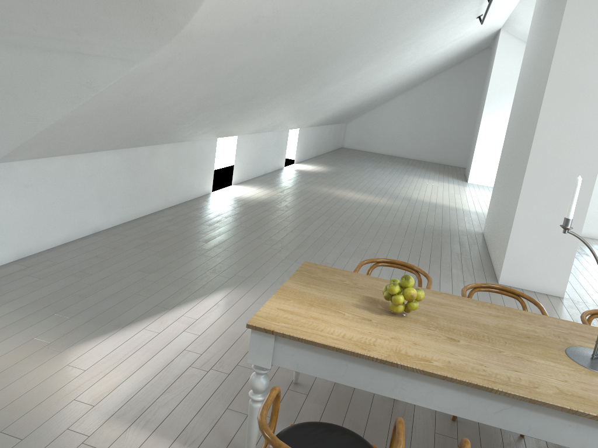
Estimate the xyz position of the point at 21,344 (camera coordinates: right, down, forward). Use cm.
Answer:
(-179, 88, 334)

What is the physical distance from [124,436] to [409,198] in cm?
870

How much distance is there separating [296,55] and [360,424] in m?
3.97

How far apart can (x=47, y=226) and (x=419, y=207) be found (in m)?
6.75

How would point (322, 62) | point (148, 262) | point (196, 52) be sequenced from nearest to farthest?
1. point (196, 52)
2. point (148, 262)
3. point (322, 62)

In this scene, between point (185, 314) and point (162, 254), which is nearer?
point (185, 314)

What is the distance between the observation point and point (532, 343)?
254cm

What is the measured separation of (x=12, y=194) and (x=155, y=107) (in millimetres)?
1469

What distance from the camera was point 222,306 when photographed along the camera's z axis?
433cm

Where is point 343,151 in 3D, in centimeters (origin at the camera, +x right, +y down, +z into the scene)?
(153, -198, 1792)

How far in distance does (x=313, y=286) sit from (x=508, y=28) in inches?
489

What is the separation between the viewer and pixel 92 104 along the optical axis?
4016 mm

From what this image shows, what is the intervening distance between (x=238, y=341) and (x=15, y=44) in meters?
2.82

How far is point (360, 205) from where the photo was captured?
9.23m

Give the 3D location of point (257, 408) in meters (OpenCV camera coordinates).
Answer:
(-0.19, 0.94, 2.43)

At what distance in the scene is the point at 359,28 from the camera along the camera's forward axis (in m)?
5.89

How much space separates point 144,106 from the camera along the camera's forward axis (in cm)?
473

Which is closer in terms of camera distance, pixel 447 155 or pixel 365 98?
pixel 365 98

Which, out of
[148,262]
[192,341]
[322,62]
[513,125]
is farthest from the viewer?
[513,125]

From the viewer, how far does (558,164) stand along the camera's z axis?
5.59m

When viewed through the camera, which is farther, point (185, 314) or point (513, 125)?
point (513, 125)

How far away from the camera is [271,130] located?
10.8m

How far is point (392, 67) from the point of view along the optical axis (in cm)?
1062
